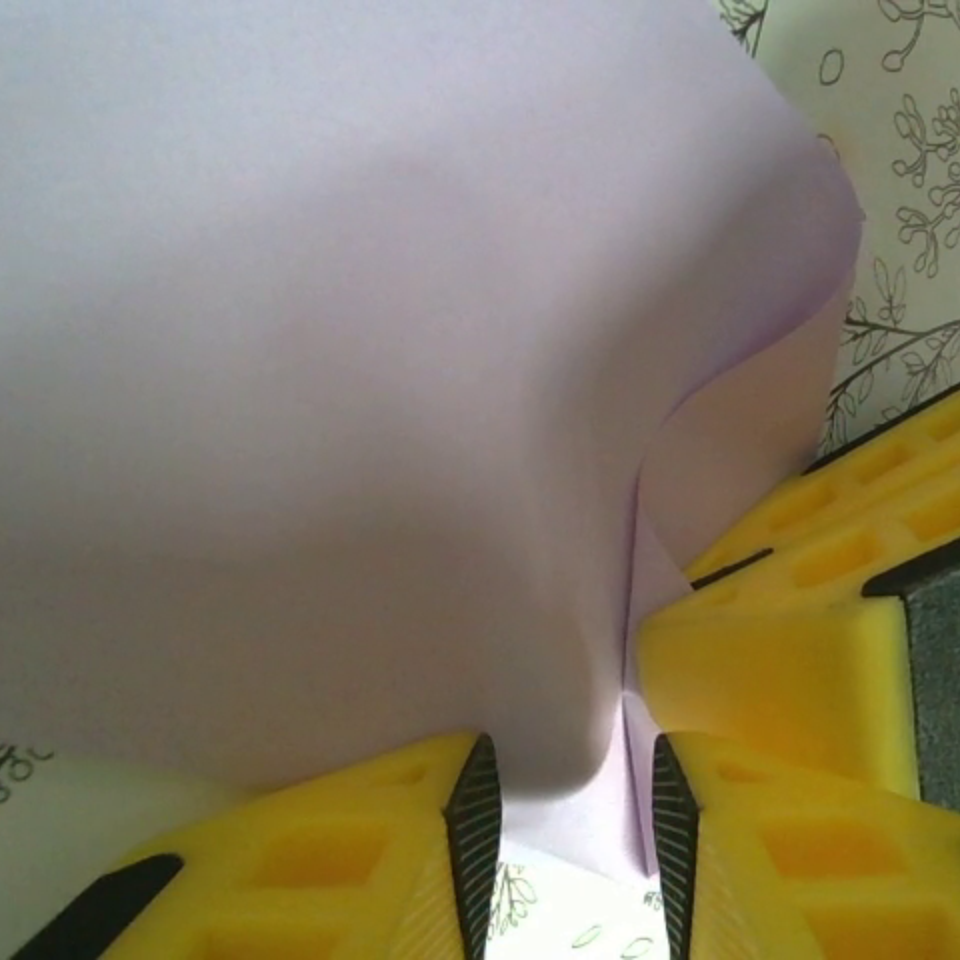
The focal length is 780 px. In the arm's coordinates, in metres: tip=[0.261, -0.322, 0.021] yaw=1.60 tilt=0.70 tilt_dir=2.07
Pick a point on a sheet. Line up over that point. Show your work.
Sheet: pixel (313, 361)
Spot straight below the gripper: (538, 742)
Offset right in the image ≈ -0.027 m
Offset up in the image ≈ 0.049 m
Image right, in the arm's axes = (cos(yaw), sin(yaw)) = (cos(1.60), sin(1.60)) = (-0.029, 1.000)
Image up, in the arm's axes = (-sin(yaw), cos(yaw)) = (-1.000, -0.029)
Move = offset right · image right + offset up · image up = -0.027 · (-0.029, 1.000) + 0.049 · (-1.000, -0.029) = (-0.048, -0.028) m
Target = tip + move = (0.261, -0.322) + (-0.048, -0.028) = (0.213, -0.350) m
Length of the move = √((-0.048)² + (-0.028)²) = 0.056 m
Lined up already (within 0.02 m)? 0.056 ≥ 0.02, so no
